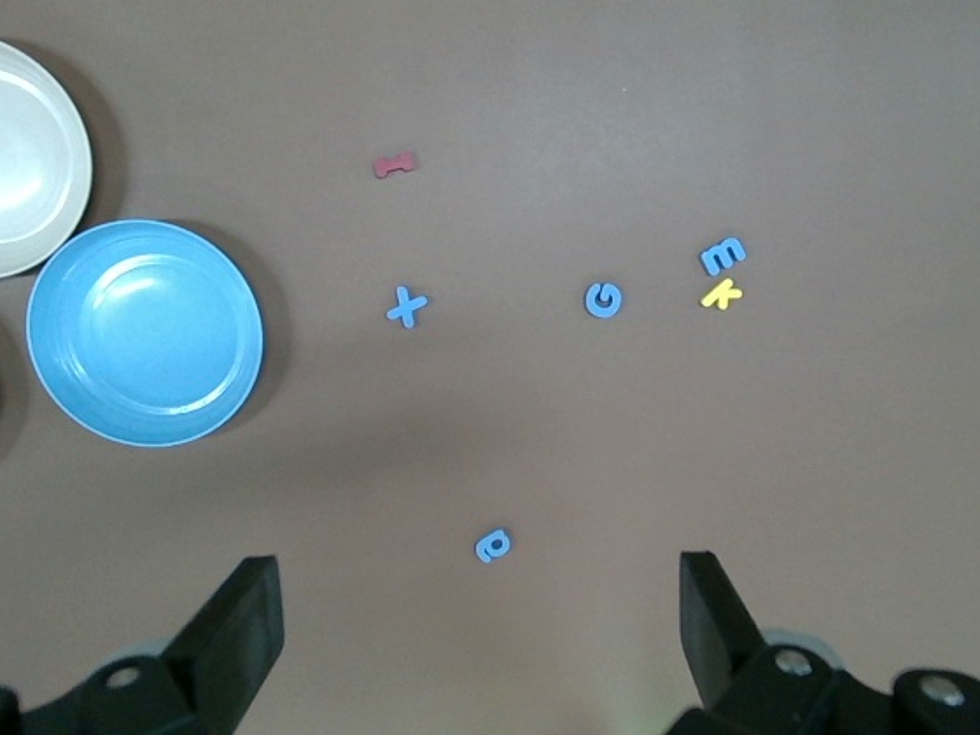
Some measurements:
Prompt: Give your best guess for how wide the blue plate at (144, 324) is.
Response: 19.3cm

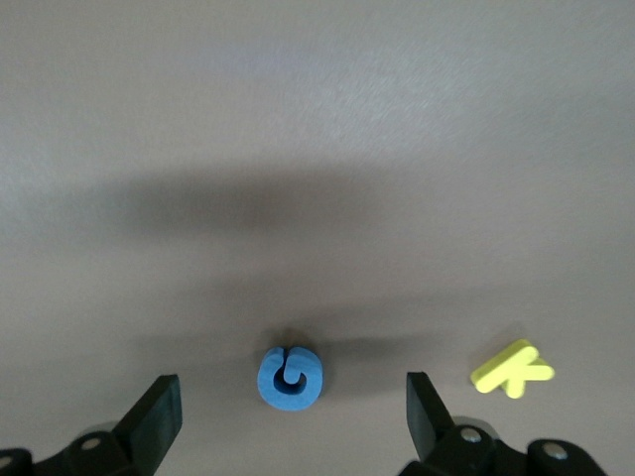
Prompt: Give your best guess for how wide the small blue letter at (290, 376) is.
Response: 3.1cm

